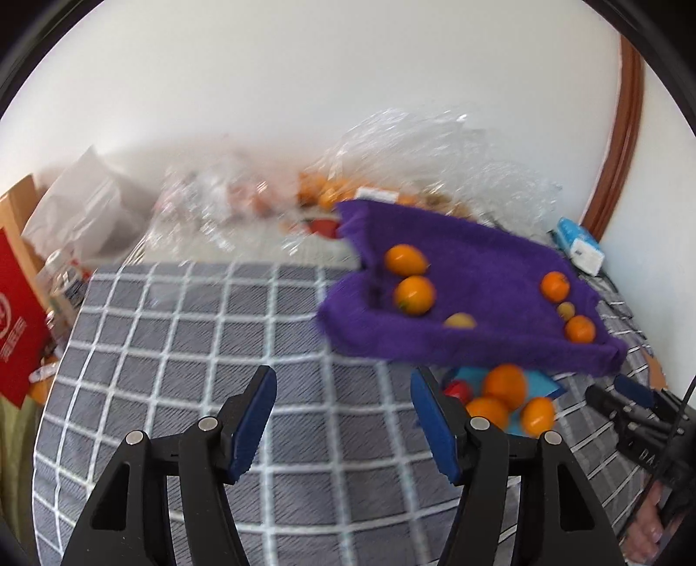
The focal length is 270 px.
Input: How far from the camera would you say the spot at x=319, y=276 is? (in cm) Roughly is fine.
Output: 25 cm
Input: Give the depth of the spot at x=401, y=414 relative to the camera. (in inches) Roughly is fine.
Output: 7 in
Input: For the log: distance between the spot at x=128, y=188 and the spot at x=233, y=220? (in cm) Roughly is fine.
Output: 36 cm
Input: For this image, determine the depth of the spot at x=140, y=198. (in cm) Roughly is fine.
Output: 39 cm
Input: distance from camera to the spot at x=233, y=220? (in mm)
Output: 256 mm
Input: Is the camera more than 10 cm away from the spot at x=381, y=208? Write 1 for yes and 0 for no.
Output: 1
